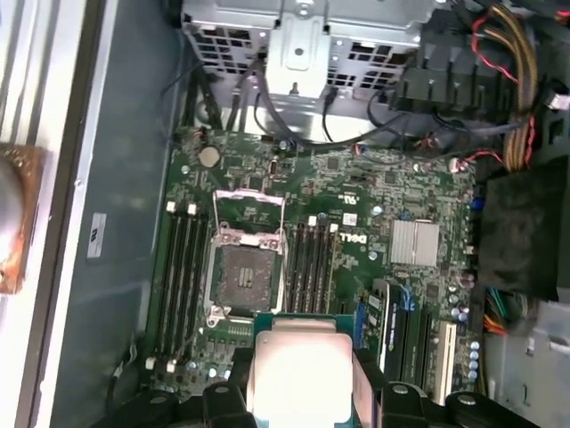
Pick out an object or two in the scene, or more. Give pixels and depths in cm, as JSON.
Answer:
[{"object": "cpu", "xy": [299, 366], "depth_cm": 14.9}, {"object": "dark socket", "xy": [245, 275], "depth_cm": 34.2}]

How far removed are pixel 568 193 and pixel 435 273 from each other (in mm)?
138

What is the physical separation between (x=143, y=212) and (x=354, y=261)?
20.2 centimetres

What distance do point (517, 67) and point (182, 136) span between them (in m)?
0.296

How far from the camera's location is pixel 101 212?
243mm

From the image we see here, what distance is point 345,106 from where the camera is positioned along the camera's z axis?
371 millimetres

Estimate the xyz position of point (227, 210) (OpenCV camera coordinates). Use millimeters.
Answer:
(-55, -7, 350)

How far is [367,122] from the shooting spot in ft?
1.213

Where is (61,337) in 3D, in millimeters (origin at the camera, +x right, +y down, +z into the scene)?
(-124, 67, 196)

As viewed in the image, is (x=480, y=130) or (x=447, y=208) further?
(x=447, y=208)

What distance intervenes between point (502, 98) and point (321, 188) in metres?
0.169

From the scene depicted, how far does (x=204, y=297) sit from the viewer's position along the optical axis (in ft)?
1.127

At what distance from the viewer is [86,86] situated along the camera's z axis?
205 millimetres

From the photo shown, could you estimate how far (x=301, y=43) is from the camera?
0.912ft

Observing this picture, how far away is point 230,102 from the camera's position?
14.83 inches

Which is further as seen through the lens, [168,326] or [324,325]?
[168,326]

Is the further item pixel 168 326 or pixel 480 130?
pixel 168 326

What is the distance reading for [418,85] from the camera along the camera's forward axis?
28.1 centimetres
